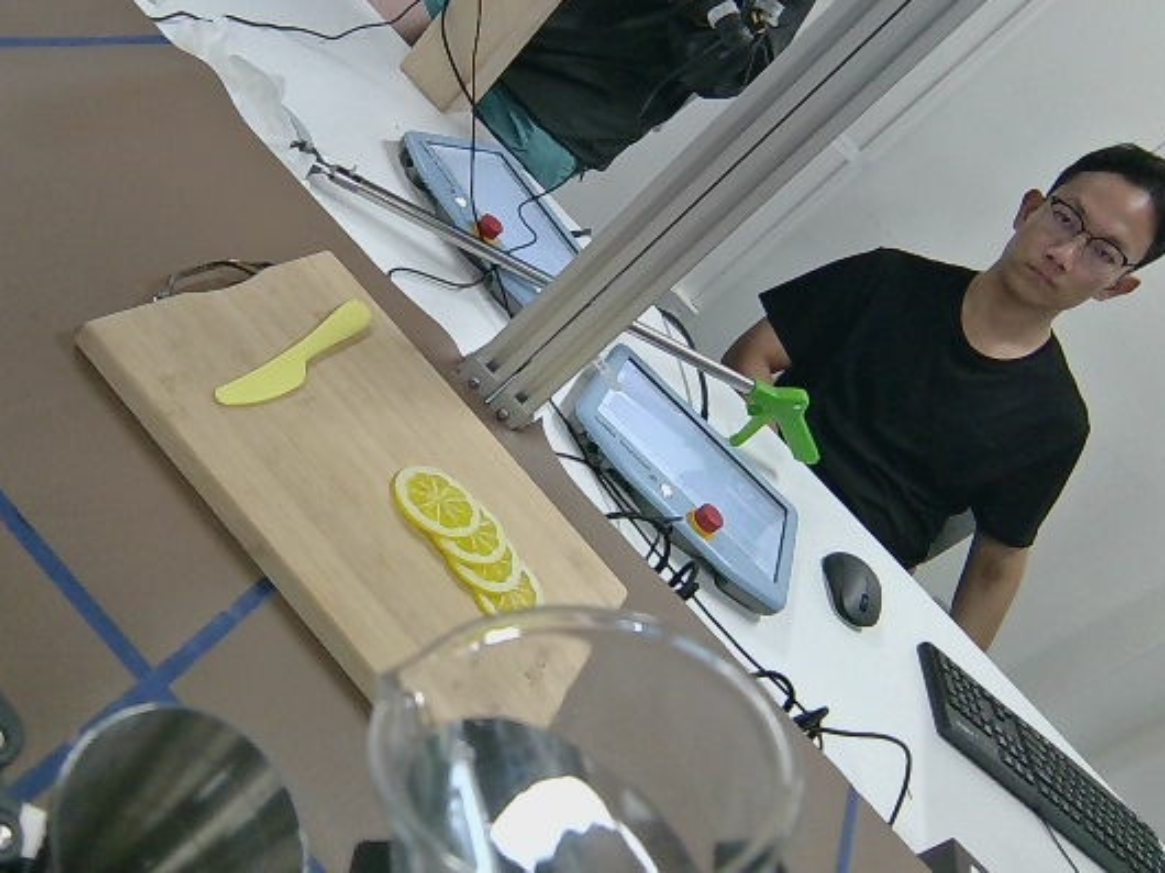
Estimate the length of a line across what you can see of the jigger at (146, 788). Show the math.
Actual size ~ 4.4 cm
Opposite edges: (56, 788), (286, 788)
Apparent size = 286 - 56 = 230 px
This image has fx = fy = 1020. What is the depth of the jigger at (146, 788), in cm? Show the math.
Distance from the camera = focal length * actual size / apparent size = 1020 * 4.4 / 230 = 19.5 cm
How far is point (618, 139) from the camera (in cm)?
171.1
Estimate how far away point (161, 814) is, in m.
0.195
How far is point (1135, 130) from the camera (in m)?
2.210
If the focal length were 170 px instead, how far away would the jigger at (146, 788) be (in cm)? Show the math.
Distance from the camera = focal length * actual size / apparent size = 170 * 4.4 / 230 = 3.3 cm
